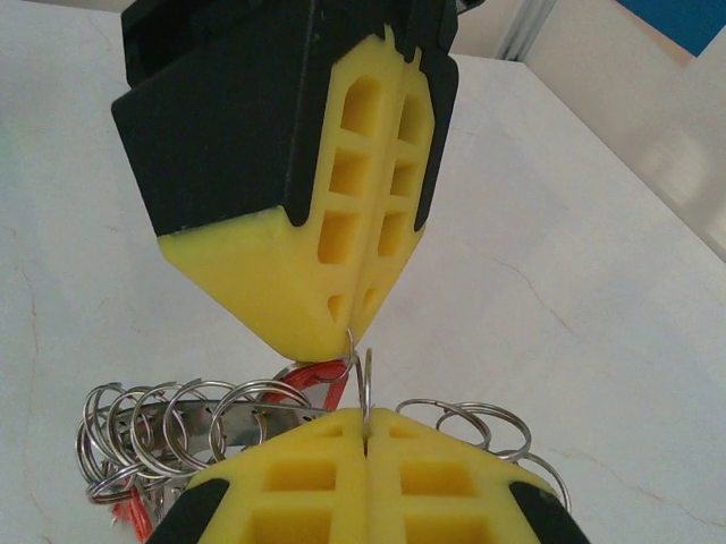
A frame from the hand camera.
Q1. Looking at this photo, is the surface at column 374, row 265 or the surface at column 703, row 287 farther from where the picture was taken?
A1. The surface at column 703, row 287 is deeper.

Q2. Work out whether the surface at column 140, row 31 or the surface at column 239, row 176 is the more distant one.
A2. The surface at column 140, row 31 lies farther out.

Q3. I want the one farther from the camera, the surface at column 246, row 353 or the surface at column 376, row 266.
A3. The surface at column 246, row 353, I'd say.

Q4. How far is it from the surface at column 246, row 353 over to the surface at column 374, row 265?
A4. ~19.6 cm

